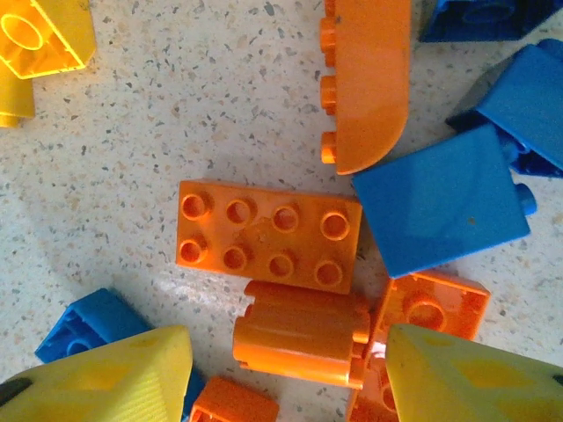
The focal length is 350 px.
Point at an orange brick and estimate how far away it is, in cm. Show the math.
Location: (268, 235)
Endpoints: (179, 223), (355, 247)
Apparent size = √((355 − 179)² + (247 − 223)²) = 178 px
True size ≈ 6.2 cm
Depth = focal length × true size ÷ apparent size = 350 × 6.2 ÷ 178 = 12.2 cm
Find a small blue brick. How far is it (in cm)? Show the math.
Location: (441, 204)
Endpoints: (371, 230), (510, 178)
Apparent size = √((510 − 371)² + (230 − 178)²) = 148 px
True size ≈ 3.8 cm
Depth = focal length × true size ÷ apparent size = 350 × 3.8 ÷ 148 = 9.0 cm
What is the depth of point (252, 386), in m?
0.149
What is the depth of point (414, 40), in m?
0.115
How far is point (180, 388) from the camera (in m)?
0.085
